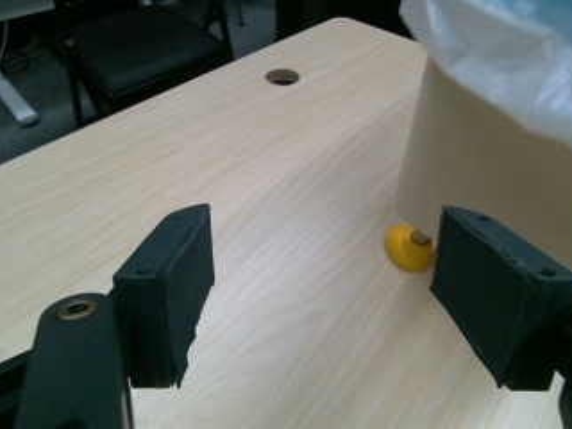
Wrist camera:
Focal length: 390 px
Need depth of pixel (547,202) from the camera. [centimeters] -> Close to 18.1 centimeters.
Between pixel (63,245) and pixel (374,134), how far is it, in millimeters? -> I get 350 millimeters.
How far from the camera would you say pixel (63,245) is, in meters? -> I'd say 0.342 meters.
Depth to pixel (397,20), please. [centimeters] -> I'd estimate 145.9 centimeters.
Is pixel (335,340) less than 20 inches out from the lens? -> yes
